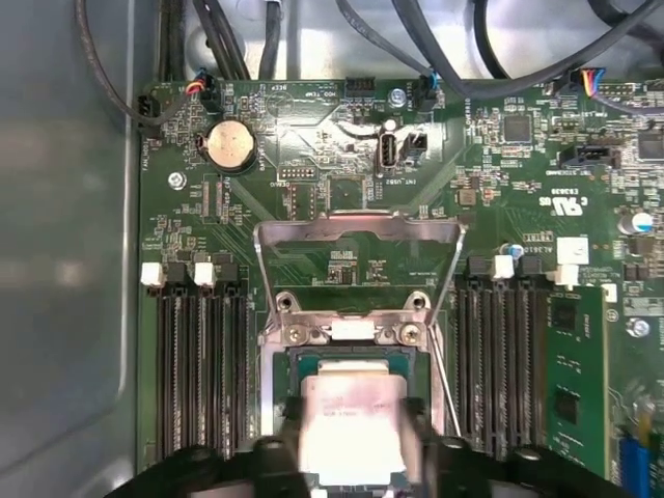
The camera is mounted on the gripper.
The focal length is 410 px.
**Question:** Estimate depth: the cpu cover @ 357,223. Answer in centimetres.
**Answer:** 17.1 cm

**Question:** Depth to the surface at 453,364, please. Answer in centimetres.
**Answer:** 16.9 cm

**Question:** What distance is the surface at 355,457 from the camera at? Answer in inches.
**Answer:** 6.2 in

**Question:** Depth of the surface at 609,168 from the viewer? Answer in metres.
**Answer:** 0.175 m

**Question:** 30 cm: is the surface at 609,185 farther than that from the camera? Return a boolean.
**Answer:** false

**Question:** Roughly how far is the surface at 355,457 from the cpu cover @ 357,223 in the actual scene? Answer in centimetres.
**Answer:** 9.2 cm

